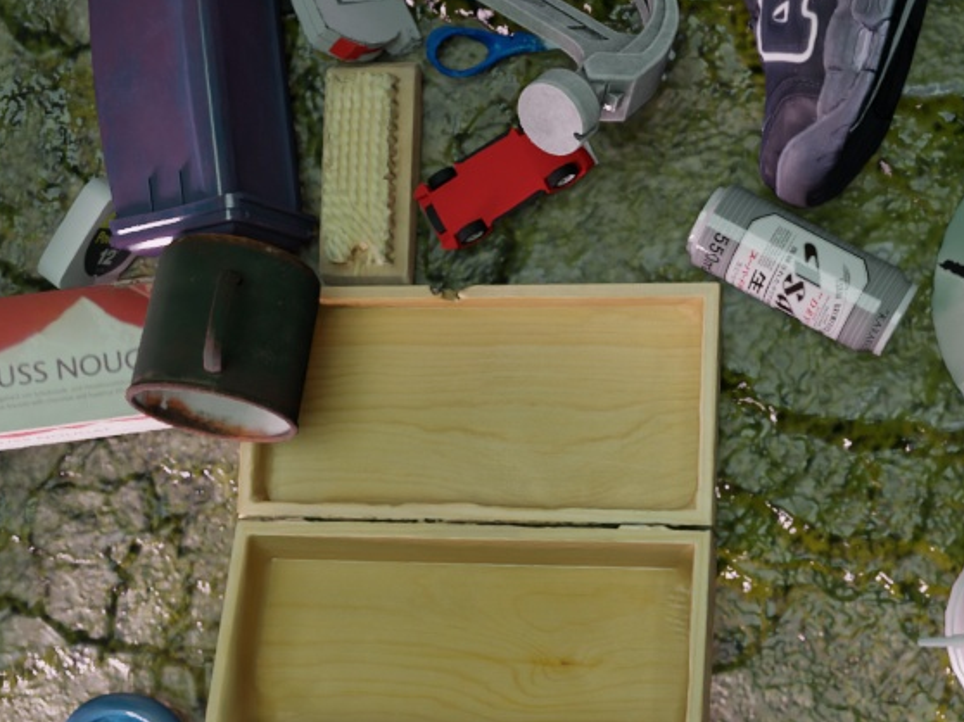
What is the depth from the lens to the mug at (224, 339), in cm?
76.7
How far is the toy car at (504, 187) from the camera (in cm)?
81.2
